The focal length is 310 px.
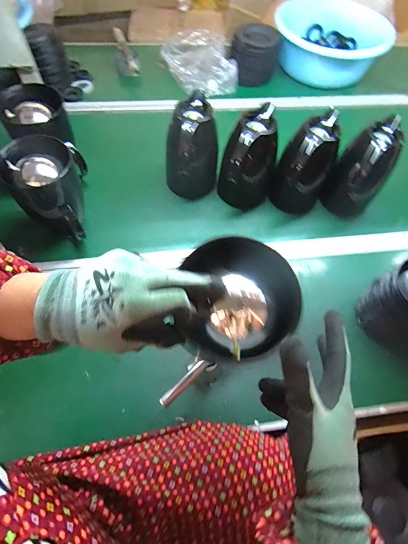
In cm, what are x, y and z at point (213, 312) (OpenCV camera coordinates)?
(1.0, 4.2, 32.1)

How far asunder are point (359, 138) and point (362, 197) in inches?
5.23

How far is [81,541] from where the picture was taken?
0.25 metres

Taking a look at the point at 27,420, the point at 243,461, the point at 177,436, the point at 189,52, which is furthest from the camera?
the point at 189,52

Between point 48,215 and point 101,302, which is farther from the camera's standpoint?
point 48,215

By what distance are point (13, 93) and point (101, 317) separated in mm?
649

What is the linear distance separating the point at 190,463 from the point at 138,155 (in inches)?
31.92

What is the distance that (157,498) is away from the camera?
1.180 feet

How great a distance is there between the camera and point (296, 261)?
0.70 m

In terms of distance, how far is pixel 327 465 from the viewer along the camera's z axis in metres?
0.23

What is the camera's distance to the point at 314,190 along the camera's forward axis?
72.8cm

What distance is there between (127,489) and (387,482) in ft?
1.65

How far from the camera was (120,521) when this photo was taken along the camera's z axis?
0.37m

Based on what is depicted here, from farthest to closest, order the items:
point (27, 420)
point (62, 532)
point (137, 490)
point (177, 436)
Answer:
point (27, 420), point (177, 436), point (137, 490), point (62, 532)

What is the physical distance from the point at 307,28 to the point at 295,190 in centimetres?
84.1

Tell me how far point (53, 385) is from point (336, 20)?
149.5 centimetres

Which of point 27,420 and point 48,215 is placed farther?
point 48,215

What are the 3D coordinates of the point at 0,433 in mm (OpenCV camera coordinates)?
(-332, 263, 500)

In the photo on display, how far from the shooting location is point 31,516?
0.761ft

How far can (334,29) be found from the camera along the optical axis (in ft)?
3.78

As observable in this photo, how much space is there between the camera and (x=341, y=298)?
0.66 metres

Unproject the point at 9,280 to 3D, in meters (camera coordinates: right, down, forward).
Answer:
(-0.176, 0.007, 0.277)
